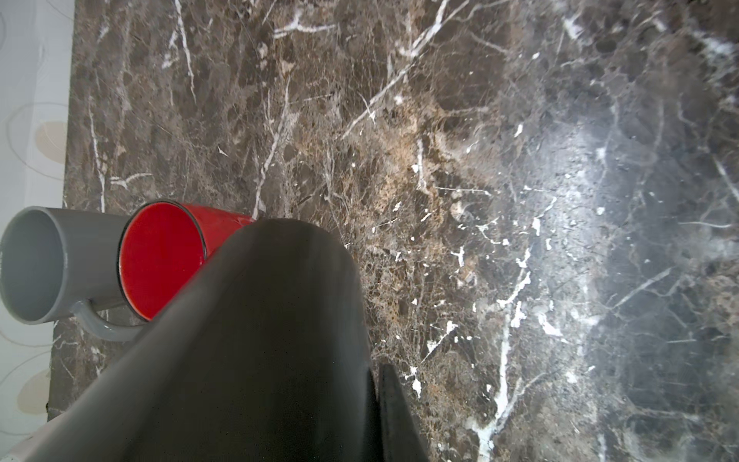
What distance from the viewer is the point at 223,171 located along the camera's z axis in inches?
11.20

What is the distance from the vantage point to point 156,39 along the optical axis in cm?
31.7

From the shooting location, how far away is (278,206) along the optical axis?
26.5cm

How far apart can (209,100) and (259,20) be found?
3.86 inches

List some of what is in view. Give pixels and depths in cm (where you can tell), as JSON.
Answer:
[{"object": "grey mug", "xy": [35, 264]}, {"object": "red mug", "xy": [164, 260], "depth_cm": 23.0}, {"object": "black mug", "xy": [239, 340]}]

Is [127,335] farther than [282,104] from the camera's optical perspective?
No

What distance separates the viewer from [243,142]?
27.8cm

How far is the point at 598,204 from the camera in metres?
0.194

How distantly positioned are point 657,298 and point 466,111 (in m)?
0.189

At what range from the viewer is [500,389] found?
0.679 feet

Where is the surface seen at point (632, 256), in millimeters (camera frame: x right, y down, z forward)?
(193, 17, 188)

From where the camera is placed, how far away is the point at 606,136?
0.636 feet

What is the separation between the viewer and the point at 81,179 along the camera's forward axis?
34.4 centimetres

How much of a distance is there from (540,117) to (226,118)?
1.002 feet

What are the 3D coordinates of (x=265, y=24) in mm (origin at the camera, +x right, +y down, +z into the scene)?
(-109, -207, 276)

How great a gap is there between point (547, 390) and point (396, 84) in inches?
10.56

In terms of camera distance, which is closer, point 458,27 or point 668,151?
point 668,151

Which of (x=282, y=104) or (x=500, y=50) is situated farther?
(x=282, y=104)
